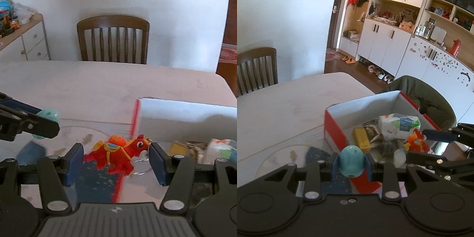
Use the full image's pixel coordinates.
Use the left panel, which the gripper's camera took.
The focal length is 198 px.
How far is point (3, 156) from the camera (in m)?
0.391
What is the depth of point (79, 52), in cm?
144.6
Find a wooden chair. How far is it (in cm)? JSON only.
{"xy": [113, 40], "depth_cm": 126.6}
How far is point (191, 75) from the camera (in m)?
0.631
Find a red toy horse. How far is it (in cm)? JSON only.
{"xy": [118, 155], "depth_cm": 14.2}
